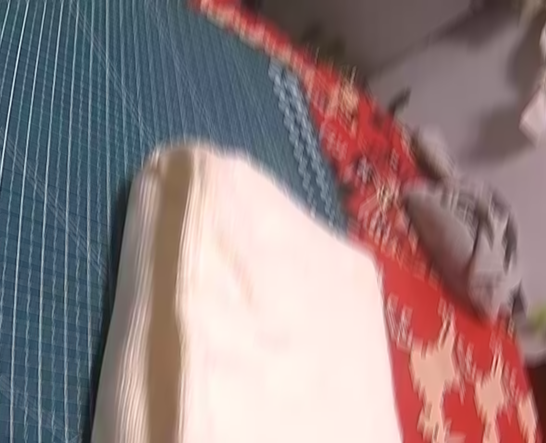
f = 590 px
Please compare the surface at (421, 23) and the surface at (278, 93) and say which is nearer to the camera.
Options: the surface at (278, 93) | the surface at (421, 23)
the surface at (278, 93)
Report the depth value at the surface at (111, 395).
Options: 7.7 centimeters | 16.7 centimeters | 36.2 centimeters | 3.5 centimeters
16.7 centimeters
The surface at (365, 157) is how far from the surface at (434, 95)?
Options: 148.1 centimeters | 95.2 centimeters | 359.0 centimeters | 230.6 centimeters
148.1 centimeters
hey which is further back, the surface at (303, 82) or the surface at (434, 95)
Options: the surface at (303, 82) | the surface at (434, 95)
the surface at (434, 95)
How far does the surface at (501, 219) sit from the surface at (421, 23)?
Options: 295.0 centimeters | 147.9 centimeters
147.9 centimeters
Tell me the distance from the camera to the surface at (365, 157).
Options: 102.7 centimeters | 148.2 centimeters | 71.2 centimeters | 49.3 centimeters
49.3 centimeters
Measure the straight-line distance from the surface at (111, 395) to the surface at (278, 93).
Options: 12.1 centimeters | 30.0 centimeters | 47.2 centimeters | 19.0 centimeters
30.0 centimeters
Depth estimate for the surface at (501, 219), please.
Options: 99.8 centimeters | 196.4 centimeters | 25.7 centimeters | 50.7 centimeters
50.7 centimeters
